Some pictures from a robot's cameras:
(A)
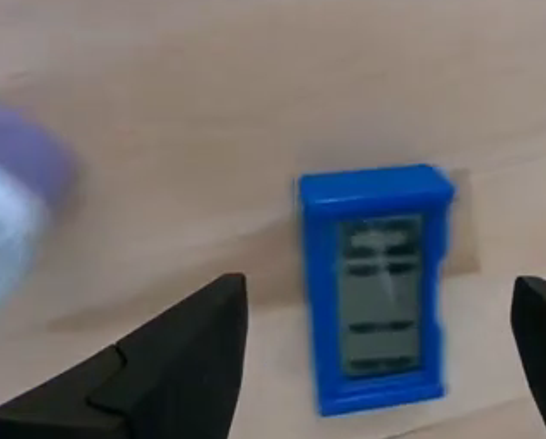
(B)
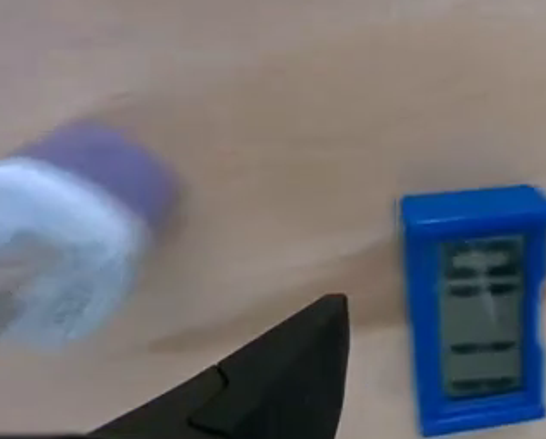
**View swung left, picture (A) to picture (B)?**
yes

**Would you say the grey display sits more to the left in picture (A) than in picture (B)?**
yes

